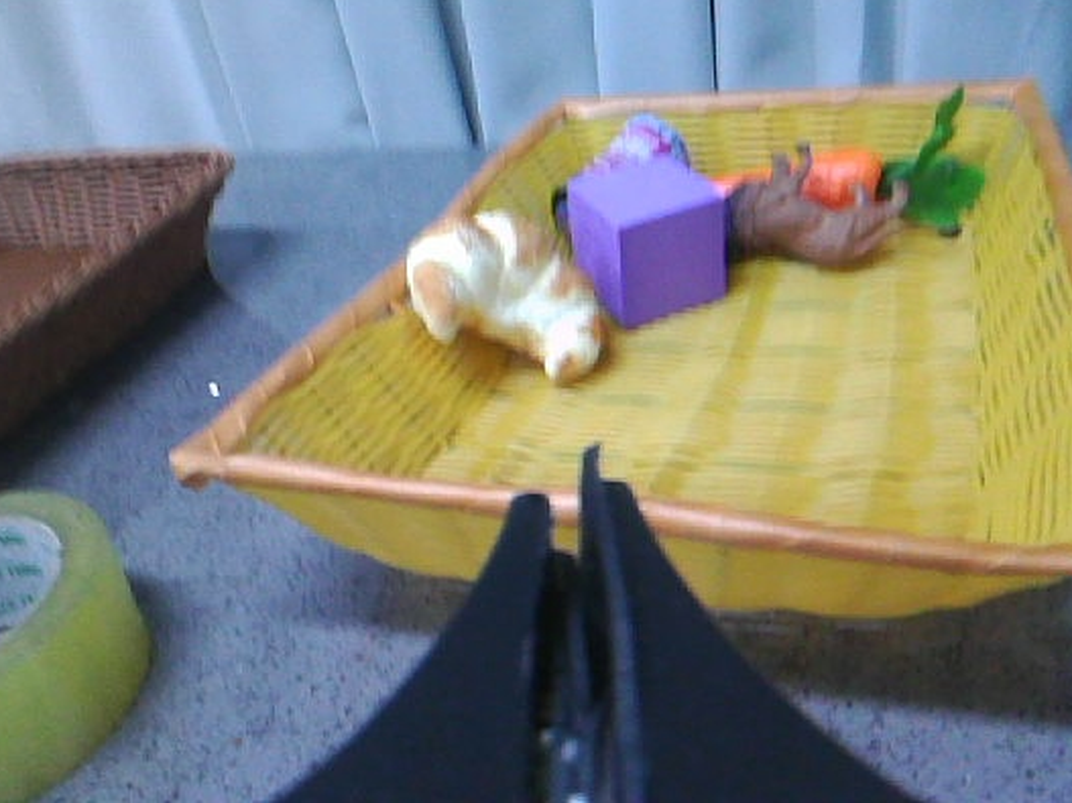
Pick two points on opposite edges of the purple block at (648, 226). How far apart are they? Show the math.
Physical size ≈ 7.8 cm
Endpoints: (636, 166), (666, 313)
Size in the image = sqrt((666 - 636)^2 + (313 - 166)^2) = 150 px
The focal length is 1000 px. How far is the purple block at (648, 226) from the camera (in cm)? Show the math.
Distance from the camera = focal length * physical size / size in the image = 1000 * 7.8 / 150 = 52.0 cm
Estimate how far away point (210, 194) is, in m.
0.60
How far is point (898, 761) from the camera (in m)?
0.29
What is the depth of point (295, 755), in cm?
32.0
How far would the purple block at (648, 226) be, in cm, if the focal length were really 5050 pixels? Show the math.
Distance from the camera = focal length * physical size / size in the image = 5050 * 7.8 / 150 = 262.6 cm
